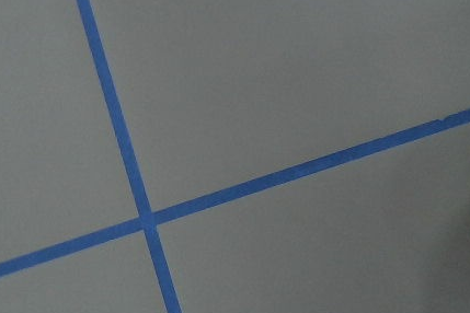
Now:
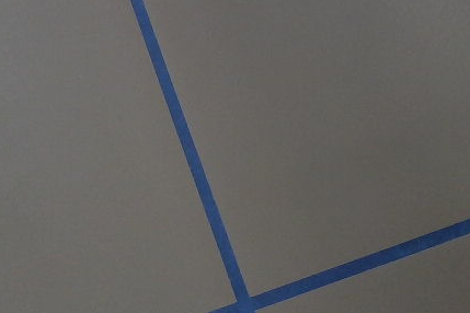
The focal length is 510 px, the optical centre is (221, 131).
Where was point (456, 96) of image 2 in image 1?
[363, 24]
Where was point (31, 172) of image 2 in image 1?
out of view
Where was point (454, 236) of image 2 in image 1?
[351, 158]
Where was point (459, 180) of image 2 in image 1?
[360, 104]
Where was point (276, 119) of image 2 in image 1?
[188, 39]
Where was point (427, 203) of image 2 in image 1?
[329, 125]
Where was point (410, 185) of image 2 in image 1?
[313, 108]
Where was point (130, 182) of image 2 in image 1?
[38, 96]
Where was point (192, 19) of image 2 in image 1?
out of view
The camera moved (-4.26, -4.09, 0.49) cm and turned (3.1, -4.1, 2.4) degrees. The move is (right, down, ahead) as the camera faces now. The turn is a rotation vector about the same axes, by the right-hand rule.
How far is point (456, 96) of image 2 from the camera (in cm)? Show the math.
Same point in image 1: (363, 24)
Lens distortion: small
Without the rotation = (363, 24) rotated by (-3.1, 4.1, -2.4) degrees = (397, 44)
Parallax in x = 397 − 456 = -59 px
Pixels from centre = 397 − 221 = 176 px
Depth = (focal length × move right − pixels from centre × move ahead) / parallax = (510 × (-4.26) − 176 × 0.49) / (-59) = (-2172.6 − 86.24) / (-59) = -2258.84 / (-59) = 38.3 cm
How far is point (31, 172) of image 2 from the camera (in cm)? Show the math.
Same point in image 1: out of view, so can't triangulate
Depth ≈ 41.3 cm
